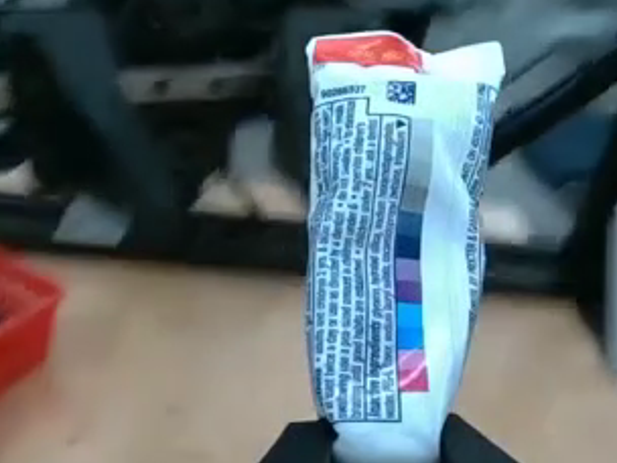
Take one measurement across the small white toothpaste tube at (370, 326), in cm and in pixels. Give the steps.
True size: about 2.5 cm
Edge pixels: (307, 326), (471, 326)
Size in pixels = 471 - 307 = 164 px
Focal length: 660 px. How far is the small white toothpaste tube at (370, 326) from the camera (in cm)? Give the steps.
Depth = focal length * true size / size in pixels = 660 * 2.5 / 164 = 10.1 cm
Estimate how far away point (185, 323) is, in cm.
48.7
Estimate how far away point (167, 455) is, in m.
0.387
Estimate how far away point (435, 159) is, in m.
0.098
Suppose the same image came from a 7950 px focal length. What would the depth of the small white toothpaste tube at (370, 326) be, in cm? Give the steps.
Depth = focal length * true size / size in pixels = 7950 * 2.5 / 164 = 121.2 cm
